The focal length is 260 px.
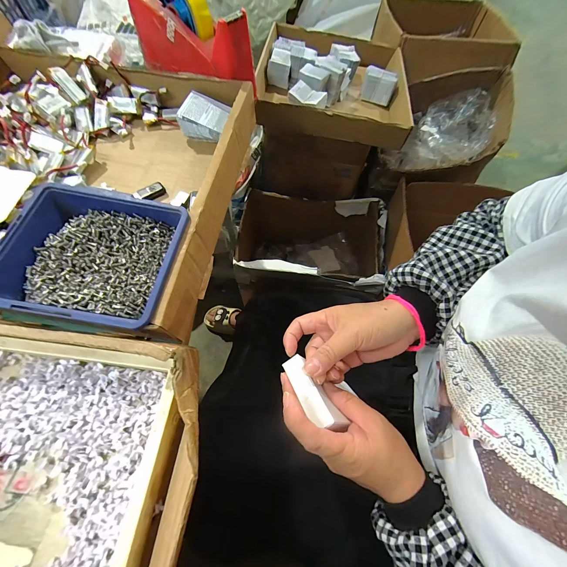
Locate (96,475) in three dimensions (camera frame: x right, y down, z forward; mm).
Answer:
(-142, 145, 200)

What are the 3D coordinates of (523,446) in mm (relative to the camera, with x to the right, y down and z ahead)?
(155, 105, 171)

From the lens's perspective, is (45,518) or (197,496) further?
(197,496)

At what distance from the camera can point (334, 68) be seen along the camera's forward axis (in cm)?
62.6

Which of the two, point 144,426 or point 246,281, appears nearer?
point 144,426

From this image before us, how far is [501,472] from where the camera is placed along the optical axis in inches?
6.81

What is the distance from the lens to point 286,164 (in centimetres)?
78.9

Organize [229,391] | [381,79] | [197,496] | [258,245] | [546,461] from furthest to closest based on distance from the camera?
[258,245], [381,79], [229,391], [197,496], [546,461]

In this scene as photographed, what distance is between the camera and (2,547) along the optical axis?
185 mm

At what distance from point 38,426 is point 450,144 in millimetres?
912

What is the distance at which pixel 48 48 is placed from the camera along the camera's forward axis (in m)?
0.366

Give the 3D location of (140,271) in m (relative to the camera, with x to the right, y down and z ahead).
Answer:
(-0.133, -0.011, 0.245)

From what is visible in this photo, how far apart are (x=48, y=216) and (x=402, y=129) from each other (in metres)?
0.644

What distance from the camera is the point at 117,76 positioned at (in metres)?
0.365

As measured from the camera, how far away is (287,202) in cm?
84.3

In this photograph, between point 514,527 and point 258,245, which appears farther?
point 258,245

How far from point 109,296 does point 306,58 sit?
2.415 ft

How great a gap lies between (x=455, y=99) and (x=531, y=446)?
2.889 feet

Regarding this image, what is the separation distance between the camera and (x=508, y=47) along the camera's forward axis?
2.397 feet

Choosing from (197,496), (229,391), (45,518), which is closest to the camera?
(45,518)

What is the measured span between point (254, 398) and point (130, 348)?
0.334m

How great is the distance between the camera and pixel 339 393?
0.829ft

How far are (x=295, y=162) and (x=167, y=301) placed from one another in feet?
2.227
